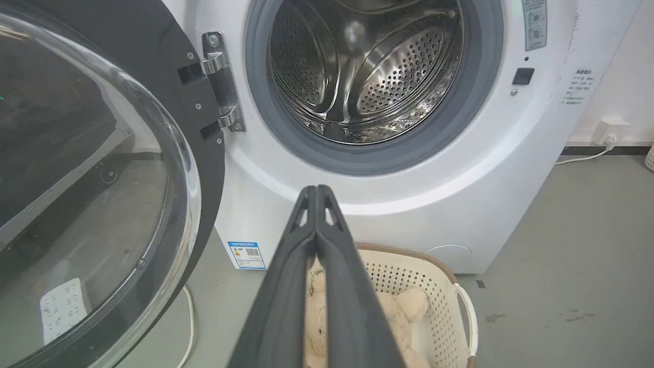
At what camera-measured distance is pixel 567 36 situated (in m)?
0.281

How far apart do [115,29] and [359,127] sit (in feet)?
1.202

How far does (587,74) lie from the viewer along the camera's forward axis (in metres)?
0.299

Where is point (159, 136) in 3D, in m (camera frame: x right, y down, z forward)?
(-0.146, -0.037, 0.220)

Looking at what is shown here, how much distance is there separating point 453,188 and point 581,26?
0.872 ft

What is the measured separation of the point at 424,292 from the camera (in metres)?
0.532

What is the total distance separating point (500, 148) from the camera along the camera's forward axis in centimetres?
38.5

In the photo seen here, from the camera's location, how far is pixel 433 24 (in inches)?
13.91

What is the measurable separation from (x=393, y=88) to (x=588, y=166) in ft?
3.340

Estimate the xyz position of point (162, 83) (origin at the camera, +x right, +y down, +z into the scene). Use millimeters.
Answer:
(-172, -101, 262)

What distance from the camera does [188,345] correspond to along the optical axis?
1.729 feet

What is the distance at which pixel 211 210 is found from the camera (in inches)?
14.41

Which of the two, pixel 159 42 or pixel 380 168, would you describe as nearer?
pixel 159 42

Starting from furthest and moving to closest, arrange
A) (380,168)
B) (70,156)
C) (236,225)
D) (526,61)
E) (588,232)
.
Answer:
(588,232) > (236,225) > (380,168) > (526,61) > (70,156)

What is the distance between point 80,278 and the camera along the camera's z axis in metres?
0.262

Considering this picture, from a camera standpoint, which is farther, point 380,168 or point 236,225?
point 236,225

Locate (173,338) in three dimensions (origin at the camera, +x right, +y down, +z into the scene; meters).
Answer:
(-0.332, 0.355, 0.538)

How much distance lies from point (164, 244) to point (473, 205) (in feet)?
1.588

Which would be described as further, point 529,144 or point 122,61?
point 529,144

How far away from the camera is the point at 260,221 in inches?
20.16

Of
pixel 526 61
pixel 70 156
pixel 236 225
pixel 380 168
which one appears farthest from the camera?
pixel 236 225

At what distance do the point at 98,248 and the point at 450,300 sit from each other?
1.771 ft

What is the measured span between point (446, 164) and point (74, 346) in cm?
52.6
